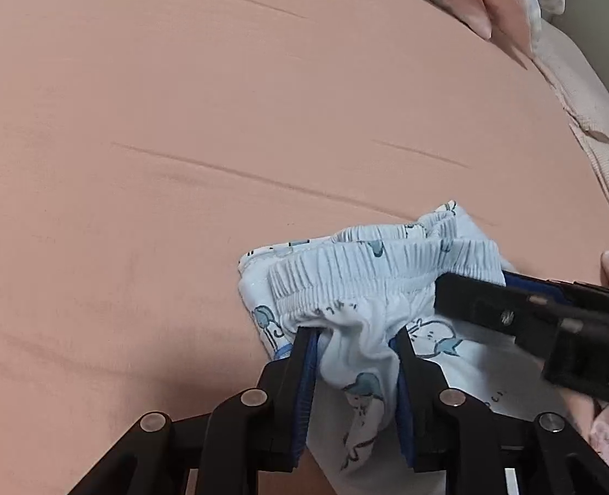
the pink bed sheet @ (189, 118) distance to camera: 172mm
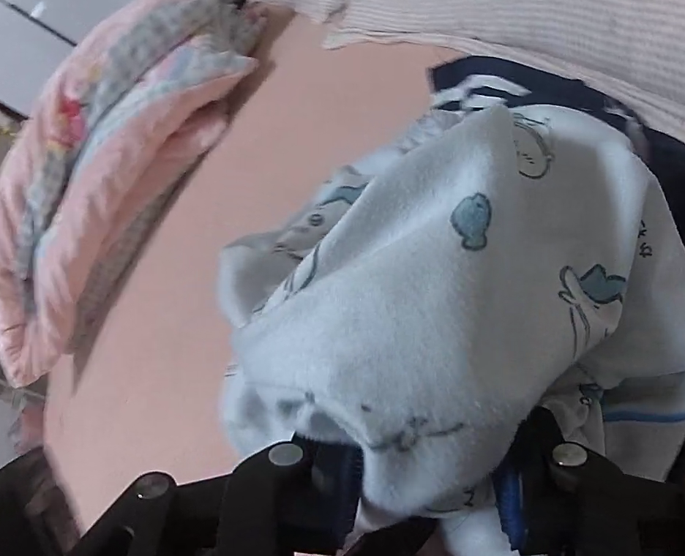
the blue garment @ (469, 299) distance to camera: 79mm
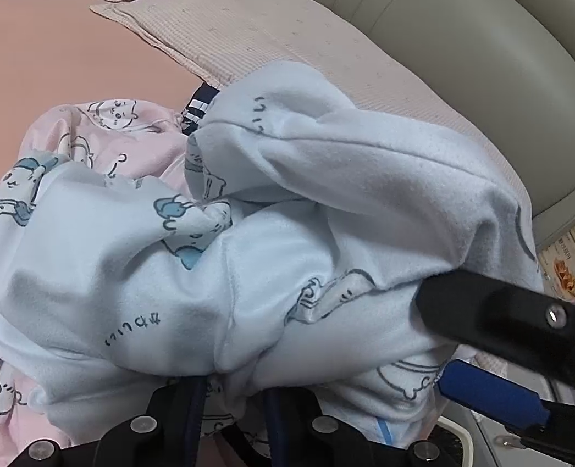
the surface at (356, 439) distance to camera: 68mm
